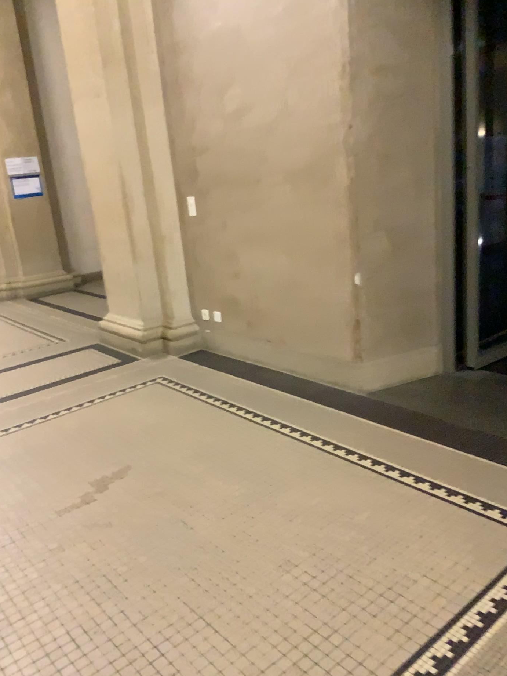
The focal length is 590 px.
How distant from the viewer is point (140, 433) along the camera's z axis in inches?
132

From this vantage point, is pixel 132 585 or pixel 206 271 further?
pixel 206 271

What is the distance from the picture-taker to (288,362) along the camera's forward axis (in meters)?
4.06

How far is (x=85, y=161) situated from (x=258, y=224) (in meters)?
1.75

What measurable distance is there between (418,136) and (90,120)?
2.58m

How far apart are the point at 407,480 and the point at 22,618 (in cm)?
162

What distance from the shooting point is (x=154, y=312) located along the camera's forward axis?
4840 millimetres

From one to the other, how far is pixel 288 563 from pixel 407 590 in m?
0.42

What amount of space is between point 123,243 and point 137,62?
1373 millimetres

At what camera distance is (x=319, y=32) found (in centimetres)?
319

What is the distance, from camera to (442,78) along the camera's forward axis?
338cm

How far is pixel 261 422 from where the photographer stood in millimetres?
3354

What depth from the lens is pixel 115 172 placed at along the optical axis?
15.3 ft

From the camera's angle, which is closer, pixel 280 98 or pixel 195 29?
pixel 280 98

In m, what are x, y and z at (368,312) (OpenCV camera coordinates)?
(0.70, -0.15, 3.56)

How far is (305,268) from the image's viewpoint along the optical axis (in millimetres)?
3708

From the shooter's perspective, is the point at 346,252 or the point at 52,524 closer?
the point at 52,524

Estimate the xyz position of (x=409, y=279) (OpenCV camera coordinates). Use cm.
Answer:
(96, -36, 363)

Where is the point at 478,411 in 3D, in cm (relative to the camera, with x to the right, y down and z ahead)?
(123, 40, 323)

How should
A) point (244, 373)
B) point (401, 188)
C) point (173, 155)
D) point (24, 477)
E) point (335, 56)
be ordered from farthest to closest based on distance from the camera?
point (173, 155), point (244, 373), point (401, 188), point (335, 56), point (24, 477)

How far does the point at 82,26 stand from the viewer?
4313 mm

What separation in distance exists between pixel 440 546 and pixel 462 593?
25cm

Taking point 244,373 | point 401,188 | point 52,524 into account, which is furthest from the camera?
point 244,373
